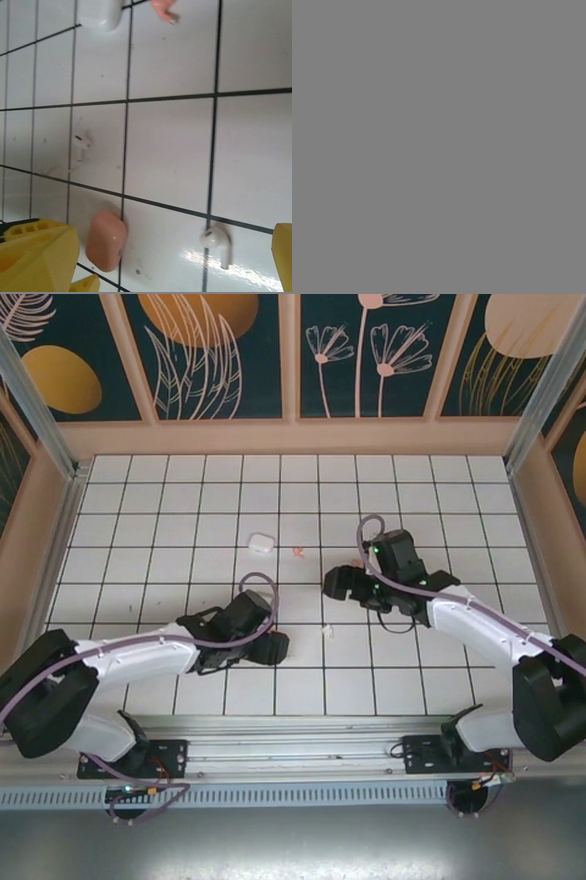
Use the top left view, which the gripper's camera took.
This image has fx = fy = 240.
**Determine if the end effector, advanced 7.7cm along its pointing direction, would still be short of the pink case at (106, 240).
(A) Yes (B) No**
(A)

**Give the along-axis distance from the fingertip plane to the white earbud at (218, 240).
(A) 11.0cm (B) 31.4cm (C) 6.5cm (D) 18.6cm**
(C)

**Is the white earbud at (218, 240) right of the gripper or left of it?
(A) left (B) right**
(B)

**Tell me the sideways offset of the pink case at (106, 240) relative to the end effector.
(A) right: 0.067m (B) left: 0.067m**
(B)

